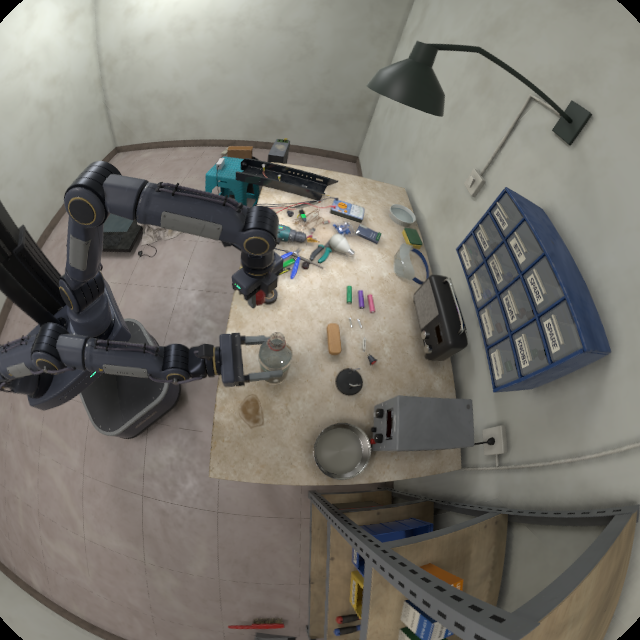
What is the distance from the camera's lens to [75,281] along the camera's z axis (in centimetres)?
40.7

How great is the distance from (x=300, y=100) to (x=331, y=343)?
2.423 metres

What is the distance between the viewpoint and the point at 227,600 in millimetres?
707

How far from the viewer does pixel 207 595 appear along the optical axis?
698 millimetres

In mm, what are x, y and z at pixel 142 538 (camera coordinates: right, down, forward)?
(-887, 1092, 771)

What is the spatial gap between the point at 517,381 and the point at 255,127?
113.28 inches

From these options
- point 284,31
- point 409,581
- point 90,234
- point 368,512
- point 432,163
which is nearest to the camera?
point 409,581

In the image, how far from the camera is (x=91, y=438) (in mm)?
933

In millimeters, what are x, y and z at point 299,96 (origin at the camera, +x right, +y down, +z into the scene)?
(-191, -2087, 1831)

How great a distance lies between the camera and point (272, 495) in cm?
104.9

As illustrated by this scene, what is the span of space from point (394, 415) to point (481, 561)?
47.9 cm

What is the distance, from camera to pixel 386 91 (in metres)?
0.340

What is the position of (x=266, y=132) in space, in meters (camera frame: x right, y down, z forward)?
(-0.546, -1.913, 2.176)

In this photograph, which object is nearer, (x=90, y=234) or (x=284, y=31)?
(x=90, y=234)

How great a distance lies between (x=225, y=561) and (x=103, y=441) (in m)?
0.871

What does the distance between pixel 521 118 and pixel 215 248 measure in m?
1.766

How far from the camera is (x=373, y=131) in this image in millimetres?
1960

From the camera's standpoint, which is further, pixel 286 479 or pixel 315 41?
pixel 315 41

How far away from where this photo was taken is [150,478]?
943 millimetres

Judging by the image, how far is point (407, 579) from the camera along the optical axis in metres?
0.237

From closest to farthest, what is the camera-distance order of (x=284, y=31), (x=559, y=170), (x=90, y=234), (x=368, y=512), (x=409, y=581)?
(x=409, y=581) → (x=90, y=234) → (x=559, y=170) → (x=368, y=512) → (x=284, y=31)

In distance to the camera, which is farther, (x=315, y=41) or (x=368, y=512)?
(x=315, y=41)

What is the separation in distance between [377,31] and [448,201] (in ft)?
6.358
